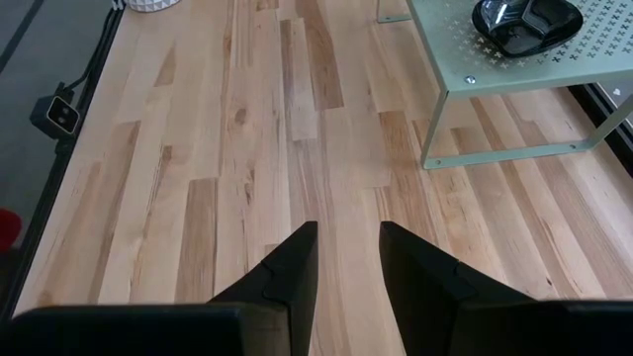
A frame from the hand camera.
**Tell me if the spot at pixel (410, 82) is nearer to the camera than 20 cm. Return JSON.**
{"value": false}

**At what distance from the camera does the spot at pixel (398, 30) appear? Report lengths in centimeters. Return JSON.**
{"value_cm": 54.1}

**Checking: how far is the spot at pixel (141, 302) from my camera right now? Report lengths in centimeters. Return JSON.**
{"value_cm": 34.3}

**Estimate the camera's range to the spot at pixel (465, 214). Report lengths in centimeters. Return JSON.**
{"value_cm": 36.8}

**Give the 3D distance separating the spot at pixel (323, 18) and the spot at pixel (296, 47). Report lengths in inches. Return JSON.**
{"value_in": 3.5}

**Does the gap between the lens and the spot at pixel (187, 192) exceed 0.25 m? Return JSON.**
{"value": true}

